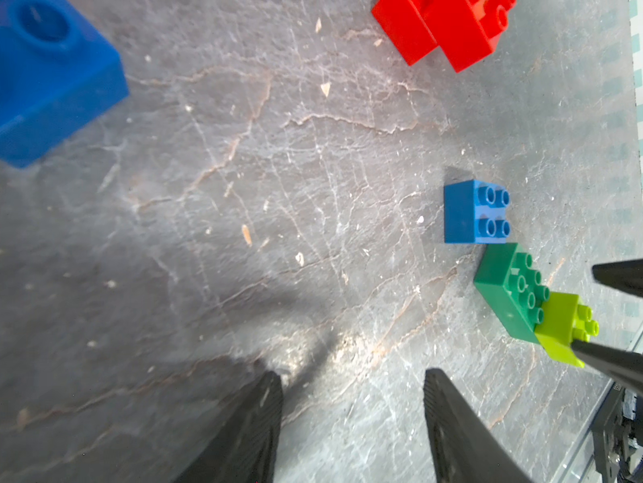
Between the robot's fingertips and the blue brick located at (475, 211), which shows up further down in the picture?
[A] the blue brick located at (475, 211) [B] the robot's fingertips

[B] the robot's fingertips

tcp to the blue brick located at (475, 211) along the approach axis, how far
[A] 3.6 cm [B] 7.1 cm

[B] 7.1 cm

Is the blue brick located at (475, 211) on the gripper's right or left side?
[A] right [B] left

[A] right

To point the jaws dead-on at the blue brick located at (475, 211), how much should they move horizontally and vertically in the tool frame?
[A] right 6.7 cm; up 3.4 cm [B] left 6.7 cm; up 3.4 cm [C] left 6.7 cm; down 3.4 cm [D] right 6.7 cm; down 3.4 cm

[A] right 6.7 cm; up 3.4 cm

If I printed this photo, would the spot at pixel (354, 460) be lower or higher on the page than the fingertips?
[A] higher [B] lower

[B] lower

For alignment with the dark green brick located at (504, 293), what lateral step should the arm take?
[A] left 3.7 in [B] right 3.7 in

[B] right 3.7 in

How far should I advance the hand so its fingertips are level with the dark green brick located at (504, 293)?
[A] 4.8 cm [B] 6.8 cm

[B] 6.8 cm

